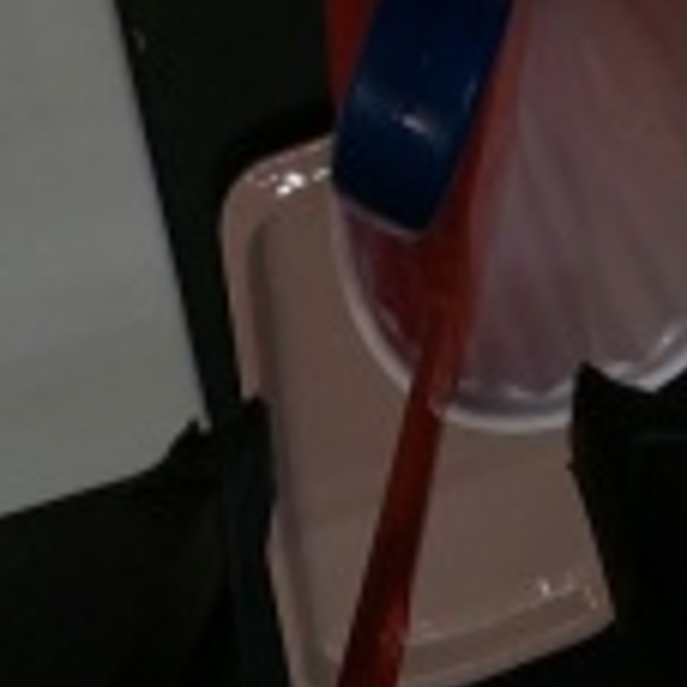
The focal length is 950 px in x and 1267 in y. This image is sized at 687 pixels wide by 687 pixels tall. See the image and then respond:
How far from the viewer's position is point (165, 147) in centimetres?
26.6

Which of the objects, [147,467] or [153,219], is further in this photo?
[147,467]

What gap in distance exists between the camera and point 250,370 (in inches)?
11.92

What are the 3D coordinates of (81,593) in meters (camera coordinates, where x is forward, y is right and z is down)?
(0.091, -0.025, 0.018)

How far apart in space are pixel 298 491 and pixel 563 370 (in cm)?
15.5

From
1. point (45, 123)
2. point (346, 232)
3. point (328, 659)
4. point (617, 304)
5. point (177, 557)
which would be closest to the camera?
point (177, 557)

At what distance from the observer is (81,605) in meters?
0.089

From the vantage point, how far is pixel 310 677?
38.8cm

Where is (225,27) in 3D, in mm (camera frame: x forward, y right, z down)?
(252, -31, -63)

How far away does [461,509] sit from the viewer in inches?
14.22

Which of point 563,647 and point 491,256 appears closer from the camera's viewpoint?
point 491,256

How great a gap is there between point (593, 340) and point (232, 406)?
0.476ft

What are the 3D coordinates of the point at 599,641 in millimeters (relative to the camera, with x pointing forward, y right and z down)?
(421, 116, 101)

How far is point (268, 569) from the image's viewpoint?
35.9 cm

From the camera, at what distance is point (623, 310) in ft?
0.668

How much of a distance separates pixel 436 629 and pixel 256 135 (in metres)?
0.193

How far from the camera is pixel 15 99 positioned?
24.9 cm

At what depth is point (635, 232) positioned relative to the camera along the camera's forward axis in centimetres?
20.9

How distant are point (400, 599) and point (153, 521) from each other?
0.040 m

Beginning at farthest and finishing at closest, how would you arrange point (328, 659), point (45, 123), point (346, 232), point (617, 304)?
point (328, 659), point (45, 123), point (617, 304), point (346, 232)

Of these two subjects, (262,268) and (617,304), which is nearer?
(617,304)

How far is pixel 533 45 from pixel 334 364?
0.351 feet

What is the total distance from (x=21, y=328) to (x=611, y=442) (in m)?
0.205
